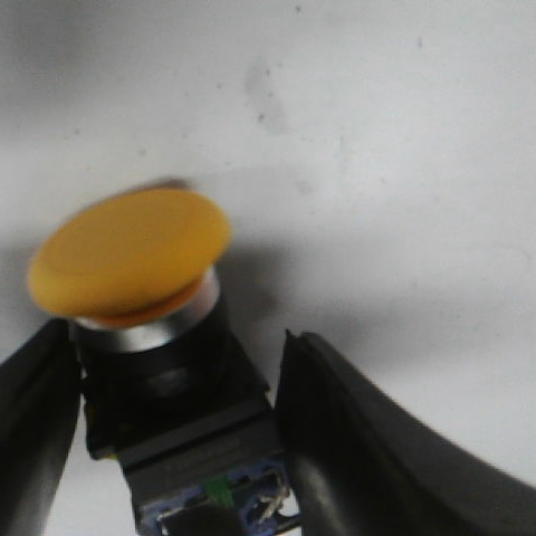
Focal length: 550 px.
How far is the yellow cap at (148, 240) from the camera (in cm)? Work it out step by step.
Physical span ≈ 3.9 cm
Edge pixels: (40, 308), (211, 201)
Apparent span = √((211 - 40)² + (308 - 201)²) = 202 px
Depth = focal length · physical span / apparent span = 550 · 3.9 / 202 = 10.6 cm
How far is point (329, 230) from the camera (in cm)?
13.0
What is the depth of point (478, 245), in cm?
14.0
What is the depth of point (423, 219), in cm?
13.4
